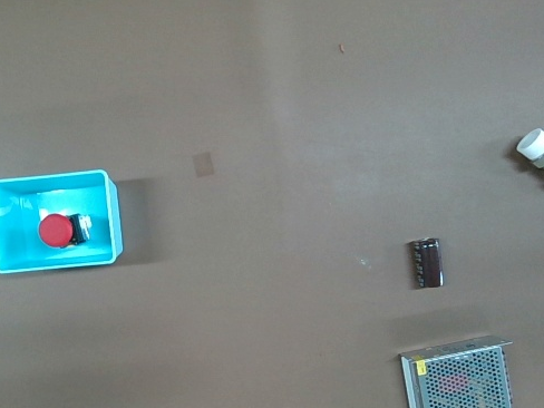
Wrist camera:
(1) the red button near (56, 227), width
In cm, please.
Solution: 3.8 centimeters
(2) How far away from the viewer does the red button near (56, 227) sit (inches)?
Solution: 19.4 inches
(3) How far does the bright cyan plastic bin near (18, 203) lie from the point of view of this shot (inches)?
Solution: 21.9 inches
